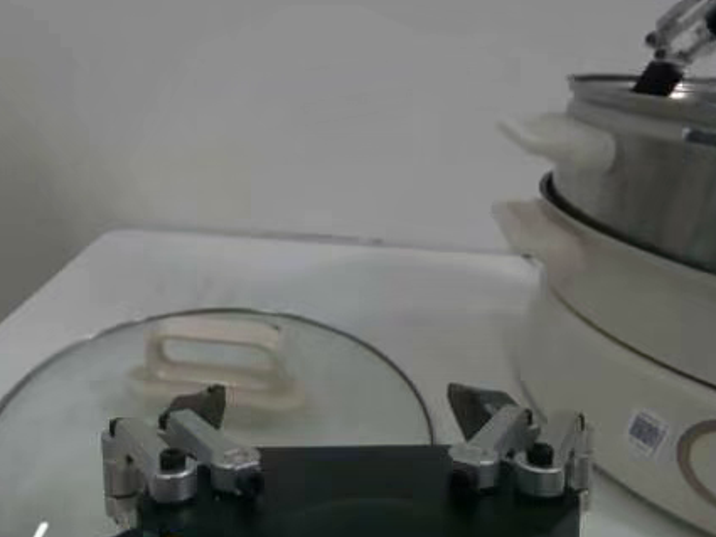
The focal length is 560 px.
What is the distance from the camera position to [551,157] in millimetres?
313

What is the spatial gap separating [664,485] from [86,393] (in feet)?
1.167

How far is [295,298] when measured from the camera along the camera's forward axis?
524 mm

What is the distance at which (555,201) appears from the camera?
13.86 inches

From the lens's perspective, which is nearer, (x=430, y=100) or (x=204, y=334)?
(x=204, y=334)

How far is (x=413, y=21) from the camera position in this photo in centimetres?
56.9

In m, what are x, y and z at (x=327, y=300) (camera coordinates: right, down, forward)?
(-0.030, 0.030, 0.527)

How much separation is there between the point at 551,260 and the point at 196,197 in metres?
0.435

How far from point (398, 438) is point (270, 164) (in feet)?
1.219

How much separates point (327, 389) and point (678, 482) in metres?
0.212

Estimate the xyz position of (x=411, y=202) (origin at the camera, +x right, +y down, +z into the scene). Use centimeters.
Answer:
(6.1, -7.6, 64.7)

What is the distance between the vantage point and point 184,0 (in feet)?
1.814

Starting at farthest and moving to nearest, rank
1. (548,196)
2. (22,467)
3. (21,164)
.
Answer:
1. (21,164)
2. (548,196)
3. (22,467)

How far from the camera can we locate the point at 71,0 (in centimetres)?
54.9

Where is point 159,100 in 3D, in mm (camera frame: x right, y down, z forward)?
(-220, -186, 592)

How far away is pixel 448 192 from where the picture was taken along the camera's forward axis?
0.643 metres

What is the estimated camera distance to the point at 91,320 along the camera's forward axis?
1.498 ft

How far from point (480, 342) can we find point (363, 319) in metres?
0.103

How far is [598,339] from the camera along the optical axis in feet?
1.067

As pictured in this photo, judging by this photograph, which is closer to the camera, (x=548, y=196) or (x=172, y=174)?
(x=548, y=196)

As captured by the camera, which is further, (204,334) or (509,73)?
(509,73)

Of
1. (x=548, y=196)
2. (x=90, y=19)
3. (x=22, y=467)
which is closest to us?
(x=22, y=467)

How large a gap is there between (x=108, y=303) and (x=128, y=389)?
136mm
